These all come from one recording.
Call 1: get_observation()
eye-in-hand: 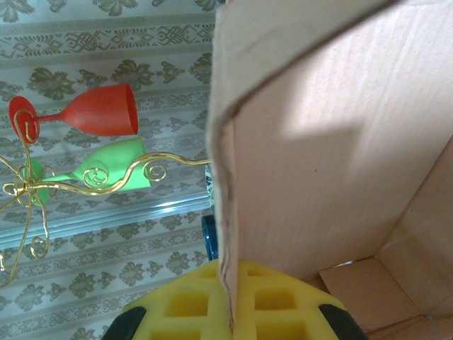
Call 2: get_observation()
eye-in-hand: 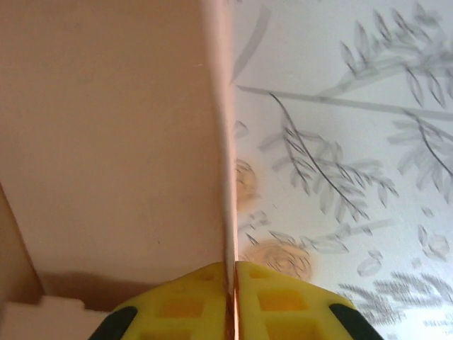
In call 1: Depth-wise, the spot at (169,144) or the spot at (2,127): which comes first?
the spot at (2,127)
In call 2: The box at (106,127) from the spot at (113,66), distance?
2.1 cm
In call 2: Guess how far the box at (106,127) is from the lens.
9.6 cm
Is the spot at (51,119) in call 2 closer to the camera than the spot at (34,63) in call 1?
yes
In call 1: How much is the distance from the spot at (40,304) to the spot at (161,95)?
66.4 cm
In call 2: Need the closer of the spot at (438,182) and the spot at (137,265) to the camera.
the spot at (438,182)
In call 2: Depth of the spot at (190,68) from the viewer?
8.4 cm
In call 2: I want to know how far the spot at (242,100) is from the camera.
8.7 cm
